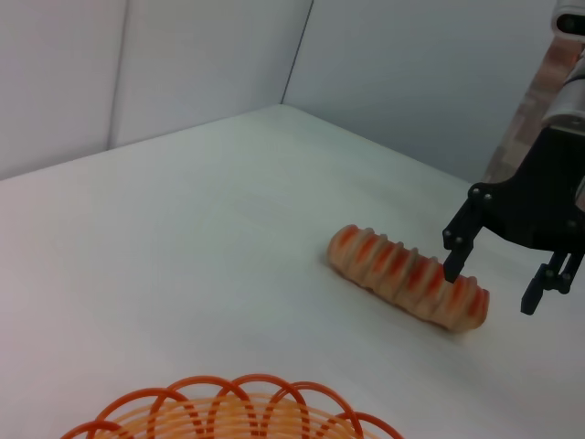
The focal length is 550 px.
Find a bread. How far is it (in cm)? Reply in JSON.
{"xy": [402, 275], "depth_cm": 44.6}
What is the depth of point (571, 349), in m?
0.489
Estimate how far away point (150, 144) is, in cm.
61.0
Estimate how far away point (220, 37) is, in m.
0.650
